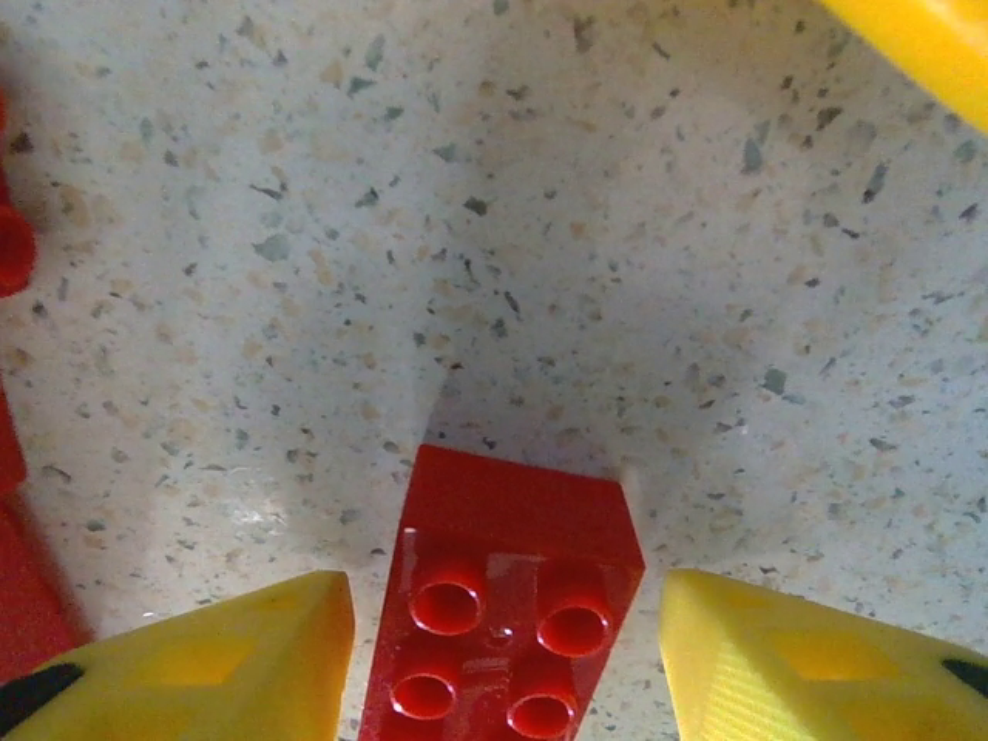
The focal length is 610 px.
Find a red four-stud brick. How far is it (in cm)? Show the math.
Position in the image: (510, 587)
Endpoints: (387, 591), (617, 636)
Apparent size = √((617 − 387)² + (636 − 591)²) = 234 px
True size ≈ 2.9 cm
Distance = focal length × true size / apparent size = 610 × 2.9 / 234 = 7.6 cm
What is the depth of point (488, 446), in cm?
9.1
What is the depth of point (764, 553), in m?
0.099
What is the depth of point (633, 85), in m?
0.071
